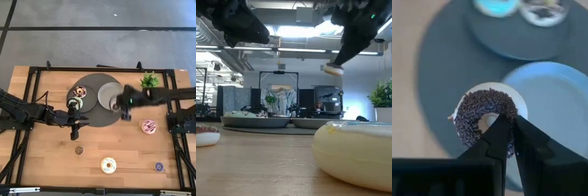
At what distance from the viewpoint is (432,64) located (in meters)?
0.270

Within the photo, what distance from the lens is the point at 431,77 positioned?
26.5 centimetres

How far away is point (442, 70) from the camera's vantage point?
27.0 cm

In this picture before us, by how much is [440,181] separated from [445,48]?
0.269m

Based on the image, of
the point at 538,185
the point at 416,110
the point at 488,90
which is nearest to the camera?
the point at 538,185

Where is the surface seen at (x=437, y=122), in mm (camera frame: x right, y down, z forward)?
(-74, 34, 248)

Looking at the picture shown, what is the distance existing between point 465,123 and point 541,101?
192 millimetres

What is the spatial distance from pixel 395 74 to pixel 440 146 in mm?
125

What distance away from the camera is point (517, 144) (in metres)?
0.091

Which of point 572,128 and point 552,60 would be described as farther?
point 552,60

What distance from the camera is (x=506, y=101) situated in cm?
10.9

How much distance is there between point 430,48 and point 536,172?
261 mm

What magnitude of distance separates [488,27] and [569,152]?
0.885 ft

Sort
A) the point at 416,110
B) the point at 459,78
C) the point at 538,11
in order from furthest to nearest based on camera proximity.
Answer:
the point at 538,11, the point at 459,78, the point at 416,110

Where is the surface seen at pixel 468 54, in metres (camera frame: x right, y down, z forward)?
(-0.034, -0.070, 0.283)

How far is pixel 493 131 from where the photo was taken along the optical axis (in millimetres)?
82

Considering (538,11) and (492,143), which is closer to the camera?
(492,143)

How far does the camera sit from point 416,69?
265 mm

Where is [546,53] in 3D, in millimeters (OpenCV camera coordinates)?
(92, -72, 286)

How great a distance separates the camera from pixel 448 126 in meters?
0.249

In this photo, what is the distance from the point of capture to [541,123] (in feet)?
0.880

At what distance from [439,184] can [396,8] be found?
33.4 centimetres

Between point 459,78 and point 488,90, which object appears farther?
point 459,78
